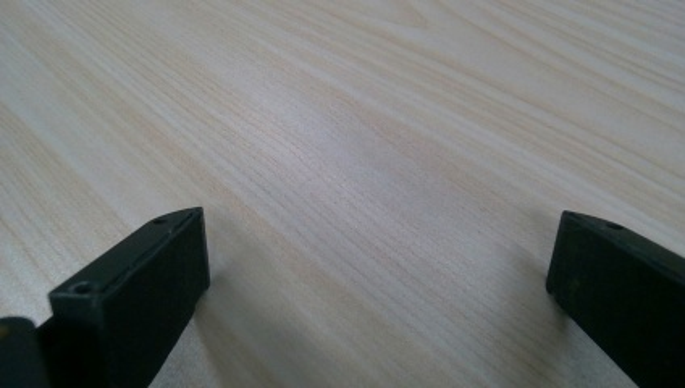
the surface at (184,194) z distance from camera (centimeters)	10.9
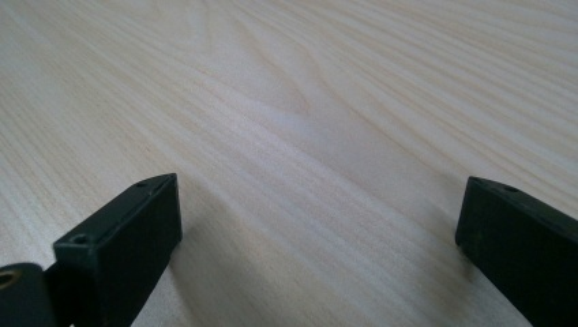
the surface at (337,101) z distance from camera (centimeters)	12.3
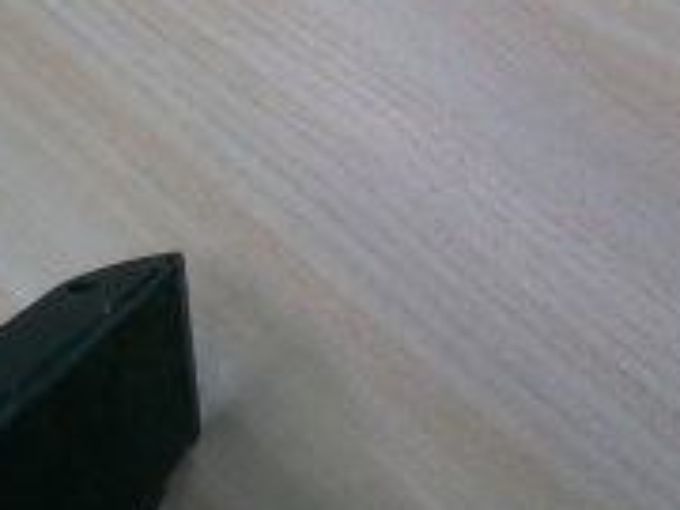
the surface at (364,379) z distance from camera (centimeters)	10.2
